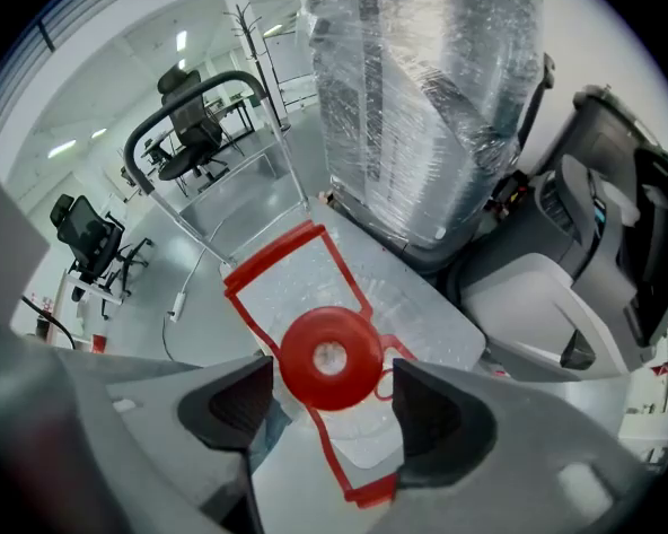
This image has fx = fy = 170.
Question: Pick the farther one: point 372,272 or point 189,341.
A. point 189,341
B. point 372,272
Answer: A

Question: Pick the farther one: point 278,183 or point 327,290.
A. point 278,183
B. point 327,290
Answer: A

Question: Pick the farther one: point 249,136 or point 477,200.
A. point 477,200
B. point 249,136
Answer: B

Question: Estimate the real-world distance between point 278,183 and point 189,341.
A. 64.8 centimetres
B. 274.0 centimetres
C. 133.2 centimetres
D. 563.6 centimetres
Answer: C

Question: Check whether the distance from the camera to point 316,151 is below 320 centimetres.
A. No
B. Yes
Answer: B

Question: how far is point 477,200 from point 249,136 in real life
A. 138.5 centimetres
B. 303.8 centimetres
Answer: B

